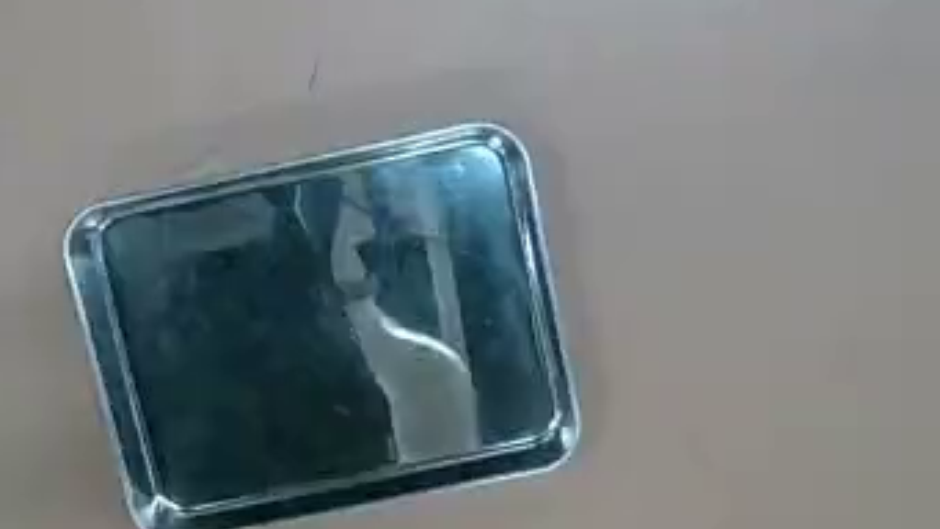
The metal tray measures 26.6 centimetres across.
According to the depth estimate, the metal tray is 61.2 centimetres from the camera.
